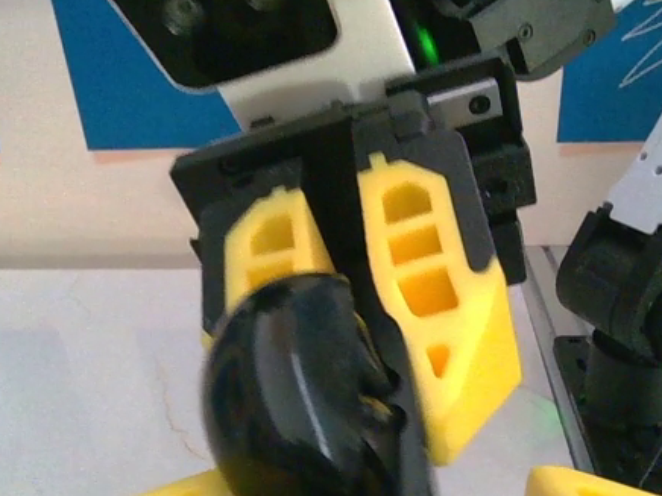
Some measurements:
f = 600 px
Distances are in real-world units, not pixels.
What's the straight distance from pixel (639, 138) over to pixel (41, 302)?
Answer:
66.7 cm
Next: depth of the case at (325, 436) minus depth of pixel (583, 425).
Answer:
-32.8 cm
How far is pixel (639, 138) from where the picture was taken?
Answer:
63.2 cm
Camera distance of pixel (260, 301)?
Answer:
8.5 cm
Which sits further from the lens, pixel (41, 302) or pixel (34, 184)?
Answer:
pixel (34, 184)
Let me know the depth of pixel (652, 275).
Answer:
32.5 cm
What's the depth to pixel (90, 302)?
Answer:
64.7 cm
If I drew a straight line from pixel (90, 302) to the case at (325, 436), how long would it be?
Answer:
62.8 cm
